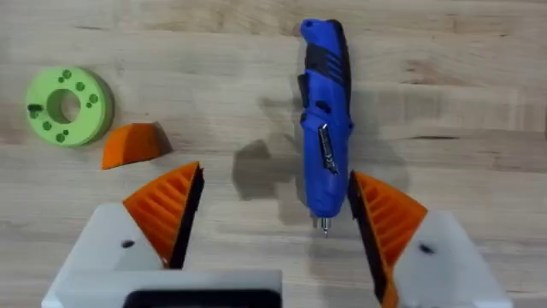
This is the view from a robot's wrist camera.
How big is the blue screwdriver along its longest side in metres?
0.202
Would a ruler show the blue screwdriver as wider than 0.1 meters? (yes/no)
no
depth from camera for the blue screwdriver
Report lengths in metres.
0.316
